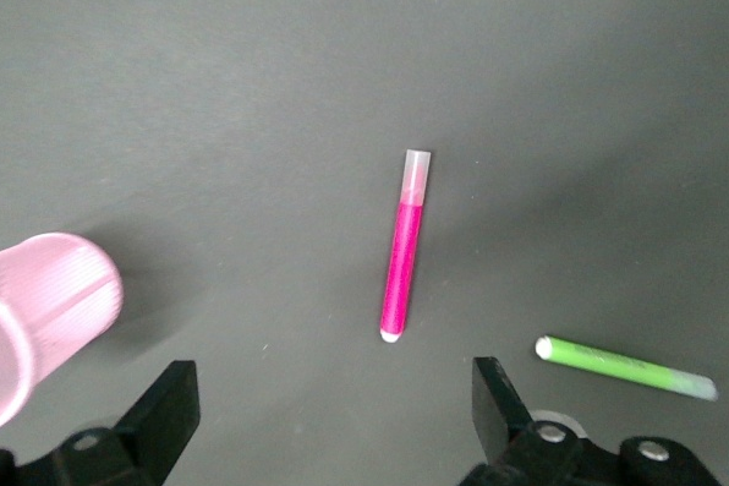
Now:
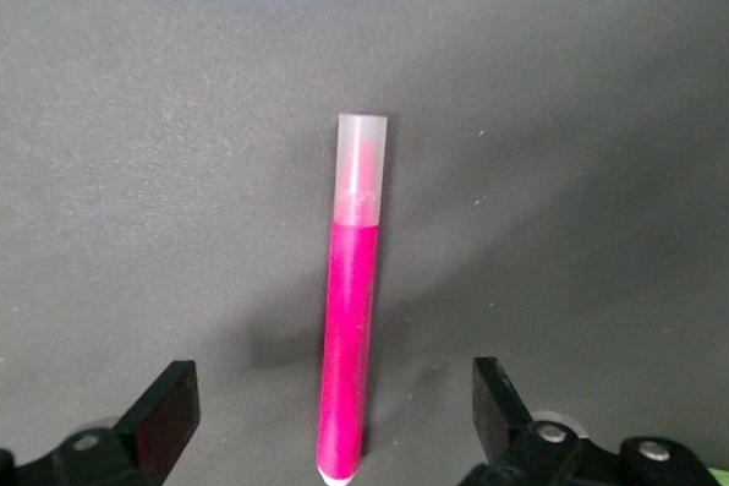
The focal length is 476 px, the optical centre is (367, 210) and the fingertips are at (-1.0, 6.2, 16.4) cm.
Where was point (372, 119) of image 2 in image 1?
[424, 154]
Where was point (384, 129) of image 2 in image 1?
[429, 158]
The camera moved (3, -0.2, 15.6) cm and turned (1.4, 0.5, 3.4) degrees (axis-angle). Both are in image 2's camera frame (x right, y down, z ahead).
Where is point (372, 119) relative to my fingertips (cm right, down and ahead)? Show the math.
In image 1: (424, 154)
Lens distortion: small
Corrected for the turn = (424, 154) rotated by (-1.4, -0.5, -3.4) degrees = (417, 163)
Disparity in x = 417 - 372 = 45 px
Pixels from centre = 417 - 367 = 50 px
Depth = (focal length · move right - pixels from centre · move ahead) / disparity = (476 · 3 - 50 · 15.6) / 45 = (1428 - 780) / 45 = 648 / 45 = 14.4 cm
Right of the camera = (x - centre x) · depth / focal length = (372 - 367) · 14.4 / 476 = 0.2 cm
Down from the camera = (y - centre y) · depth / focal length = (119 - 210) · 14.4 / 476 = -2.8 cm
Offset = (right, down, depth) - fingertips = (0.2, -2.8, 14.4) - (-1.0, 6.2, 16.4) = (1.2, -9.0, -2.0) cm
If I closed now, would that point be between the fingertips? no
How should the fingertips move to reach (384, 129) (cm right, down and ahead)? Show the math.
In image 1: (429, 158)
Lens distortion: small
Corrected for the turn = (429, 158) rotated by (-1.4, -0.5, -3.4) degrees = (422, 166)
Disparity in x = 422 - 384 = 38 px
Pixels from centre = 422 - 367 = 55 px
Depth = (focal length · move right - pixels from centre · move ahead) / disparity = (476 · 3 - 55 · 15.6) / 38 = (1428 - 858) / 38 = 570 / 38 = 15.0 cm
Right of the camera = (x - centre x) · depth / focal length = (384 - 367) · 15.0 / 476 = 0.5 cm
Down from the camera = (y - centre y) · depth / focal length = (129 - 210) · 15.0 / 476 = -2.6 cm
Offset = (right, down, depth) - fingertips = (0.5, -2.6, 15.0) - (-1.0, 6.2, 16.4) = (1.5, -8.8, -1.4) cm
If I closed now, would that point be between the fingertips? no
